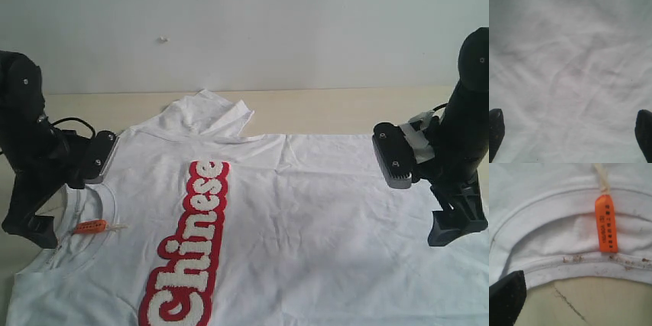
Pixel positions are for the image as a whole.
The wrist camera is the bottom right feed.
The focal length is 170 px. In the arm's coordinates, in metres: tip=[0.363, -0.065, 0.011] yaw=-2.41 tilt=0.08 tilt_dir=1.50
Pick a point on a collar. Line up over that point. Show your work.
Collar: pixel (582, 261)
Where the gripper would land: (592, 262)
Error right in the image ≈ -0.009 m
Error up in the image ≈ 0.001 m
Image right, in the arm's axes = (cos(yaw), sin(yaw)) = (cos(-2.41), sin(-2.41)) = (-0.744, -0.668)
Image up, in the arm's axes = (-sin(yaw), cos(yaw)) = (0.668, -0.744)
Move = error right × image right + error up × image up = -0.009 × (-0.744, -0.668) + 0.001 × (0.668, -0.744) = (0.007, 0.005) m
Target = tip + move = (0.363, -0.065) + (0.007, 0.005) = (0.370, -0.060) m
Distance to move = √(0.007² + 0.005²) = 0.009 m
Lined up before moving (within 0.02 m)? 0.009 < 0.02, so yes
